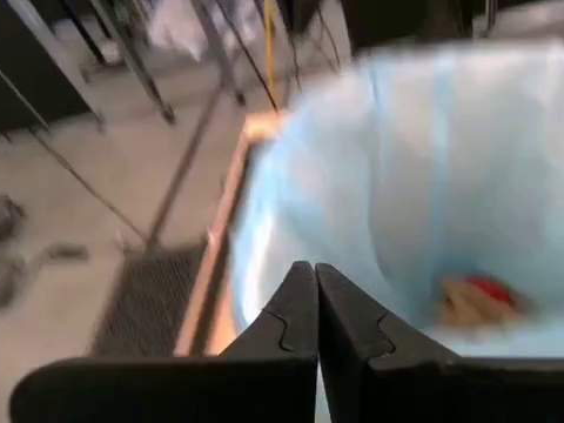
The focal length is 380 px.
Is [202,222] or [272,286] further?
[202,222]

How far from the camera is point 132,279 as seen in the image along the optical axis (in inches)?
37.25

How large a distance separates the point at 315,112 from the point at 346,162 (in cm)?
4.6

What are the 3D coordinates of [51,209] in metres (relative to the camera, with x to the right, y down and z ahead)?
(-1.572, -0.012, 2.588)

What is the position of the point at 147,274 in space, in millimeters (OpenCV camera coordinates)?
(-331, 155, 936)

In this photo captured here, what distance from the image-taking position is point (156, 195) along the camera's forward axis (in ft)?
7.510

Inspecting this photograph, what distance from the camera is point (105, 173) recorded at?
270.6 cm

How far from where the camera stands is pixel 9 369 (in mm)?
1679

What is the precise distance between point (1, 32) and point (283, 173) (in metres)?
3.309

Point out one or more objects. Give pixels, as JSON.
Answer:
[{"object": "red bottle", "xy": [484, 288]}]

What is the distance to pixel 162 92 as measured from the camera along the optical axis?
3.407 m

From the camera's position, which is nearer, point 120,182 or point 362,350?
point 362,350

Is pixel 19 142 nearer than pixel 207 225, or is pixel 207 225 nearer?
pixel 207 225

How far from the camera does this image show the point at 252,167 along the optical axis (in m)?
0.748

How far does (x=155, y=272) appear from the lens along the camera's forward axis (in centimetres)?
93.2

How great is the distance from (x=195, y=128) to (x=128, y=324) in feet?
6.873

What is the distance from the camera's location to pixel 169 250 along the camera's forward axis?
96.9 cm

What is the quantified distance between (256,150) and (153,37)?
216.7 cm
